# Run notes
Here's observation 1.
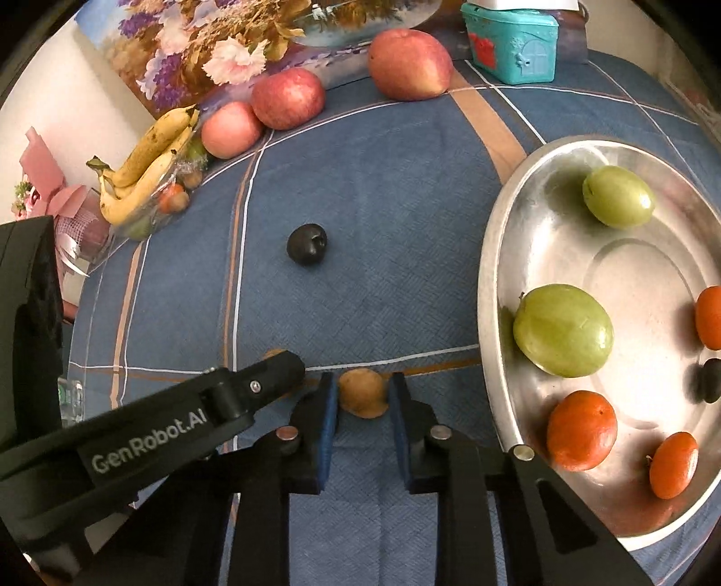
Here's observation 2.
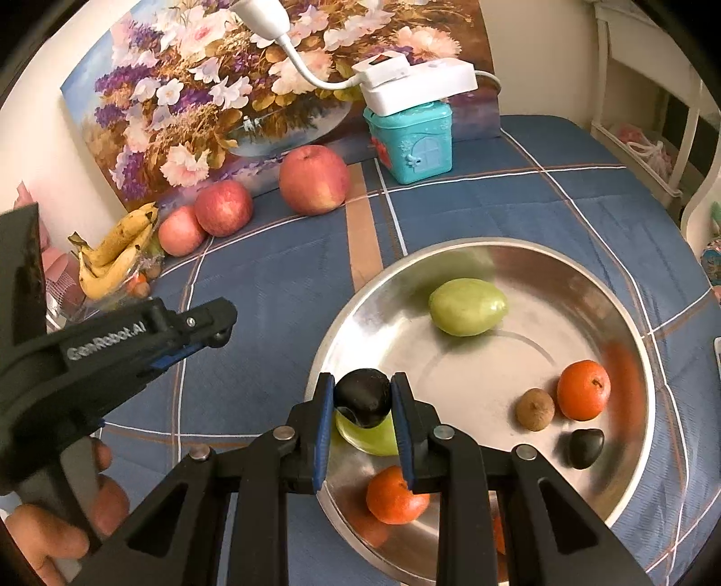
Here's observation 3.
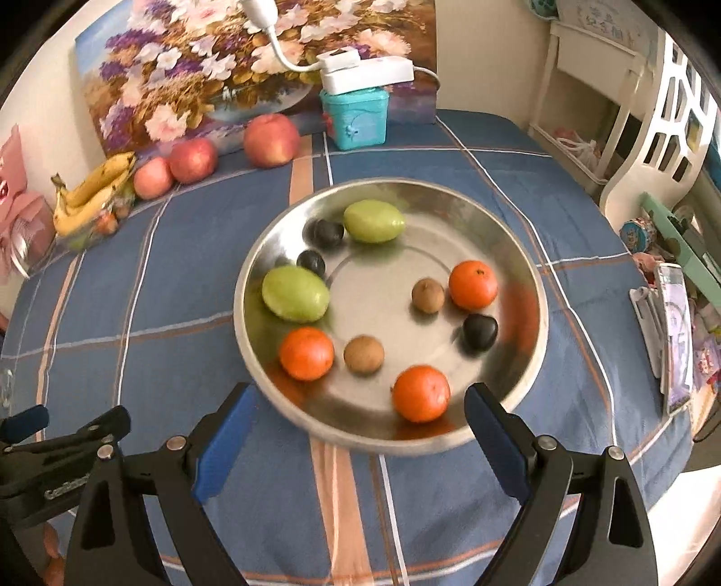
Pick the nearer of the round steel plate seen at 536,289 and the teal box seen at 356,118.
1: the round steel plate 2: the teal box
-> 1
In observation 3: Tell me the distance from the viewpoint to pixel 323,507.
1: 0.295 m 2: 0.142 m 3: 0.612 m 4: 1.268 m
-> 2
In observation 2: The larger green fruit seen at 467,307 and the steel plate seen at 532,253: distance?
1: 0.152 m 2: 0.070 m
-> 2
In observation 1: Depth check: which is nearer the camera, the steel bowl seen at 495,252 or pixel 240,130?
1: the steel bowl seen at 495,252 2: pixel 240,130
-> 1
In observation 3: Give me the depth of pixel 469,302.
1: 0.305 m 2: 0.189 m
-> 2
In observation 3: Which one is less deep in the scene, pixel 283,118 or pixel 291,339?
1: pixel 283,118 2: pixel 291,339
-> 2
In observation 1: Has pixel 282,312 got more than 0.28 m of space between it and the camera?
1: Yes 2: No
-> 2
